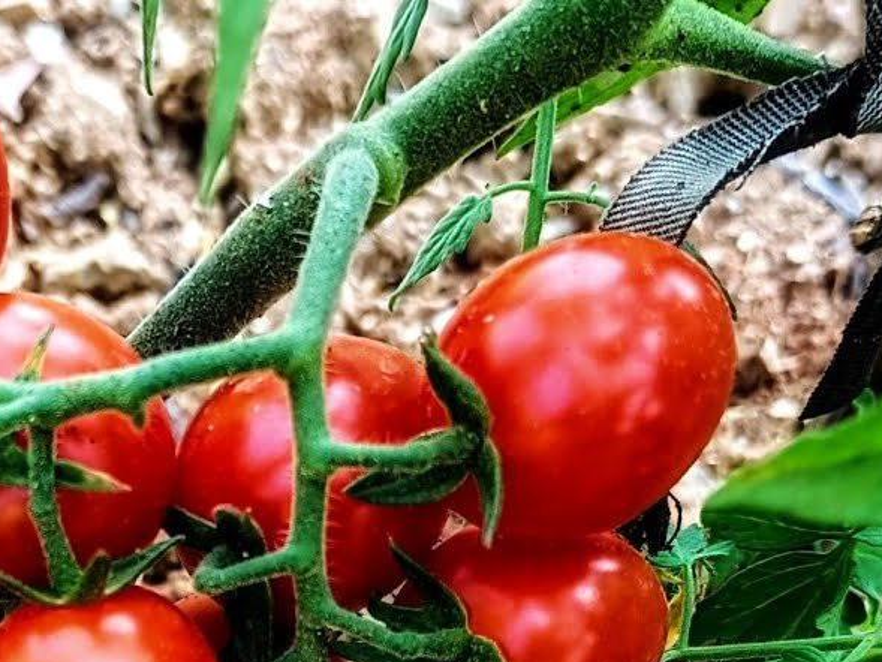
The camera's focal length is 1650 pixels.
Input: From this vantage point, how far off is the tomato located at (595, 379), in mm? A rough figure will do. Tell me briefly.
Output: The z-distance from the camera to the tomato located at (595, 379) is 209 mm.
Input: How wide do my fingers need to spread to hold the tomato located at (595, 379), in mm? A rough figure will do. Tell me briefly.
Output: The true width of the tomato located at (595, 379) is 41 mm.
